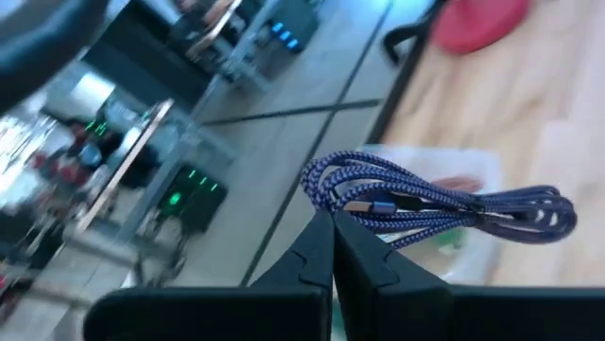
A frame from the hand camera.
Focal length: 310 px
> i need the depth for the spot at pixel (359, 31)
About 2801 millimetres
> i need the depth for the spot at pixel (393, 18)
About 2517 millimetres
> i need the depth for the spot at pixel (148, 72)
About 3823 millimetres
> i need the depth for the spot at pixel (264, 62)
About 4055 millimetres
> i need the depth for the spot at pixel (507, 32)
About 469 millimetres
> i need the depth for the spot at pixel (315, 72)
About 2994 millimetres
